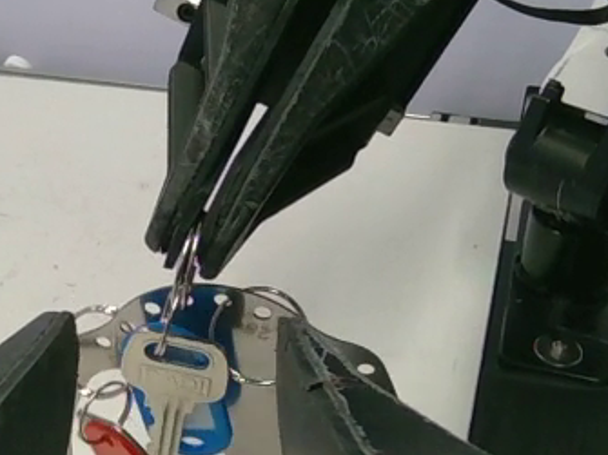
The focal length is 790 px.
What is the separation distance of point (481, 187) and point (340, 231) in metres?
0.139

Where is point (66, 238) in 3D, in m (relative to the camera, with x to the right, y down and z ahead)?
(-0.206, 0.009, 0.661)

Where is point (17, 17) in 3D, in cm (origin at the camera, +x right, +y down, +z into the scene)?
(-36.5, -26.9, 96.5)

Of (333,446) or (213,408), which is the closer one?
(333,446)

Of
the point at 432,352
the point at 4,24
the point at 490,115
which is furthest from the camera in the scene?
the point at 4,24

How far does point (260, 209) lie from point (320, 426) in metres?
0.089

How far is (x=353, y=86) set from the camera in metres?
0.178

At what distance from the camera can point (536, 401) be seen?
51.5 centimetres

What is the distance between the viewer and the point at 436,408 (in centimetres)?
51.3

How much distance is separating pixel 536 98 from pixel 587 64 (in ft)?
0.126

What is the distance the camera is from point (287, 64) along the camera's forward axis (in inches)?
7.37

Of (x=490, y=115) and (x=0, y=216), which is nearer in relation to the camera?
(x=0, y=216)

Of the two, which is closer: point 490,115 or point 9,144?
point 9,144

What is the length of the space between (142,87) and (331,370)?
0.830 m

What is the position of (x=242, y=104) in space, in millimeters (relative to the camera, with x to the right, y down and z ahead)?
(-14, -27, 173)

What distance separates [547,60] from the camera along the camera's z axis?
0.821 metres

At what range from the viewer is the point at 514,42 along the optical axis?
2.685 feet

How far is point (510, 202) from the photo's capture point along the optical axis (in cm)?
69.4

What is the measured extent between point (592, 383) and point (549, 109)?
0.581 feet

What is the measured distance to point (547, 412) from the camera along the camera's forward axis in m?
0.510

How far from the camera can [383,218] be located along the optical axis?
0.676 m

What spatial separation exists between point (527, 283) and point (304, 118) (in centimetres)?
44.9

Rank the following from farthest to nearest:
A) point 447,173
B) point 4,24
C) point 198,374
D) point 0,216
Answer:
point 4,24
point 447,173
point 0,216
point 198,374
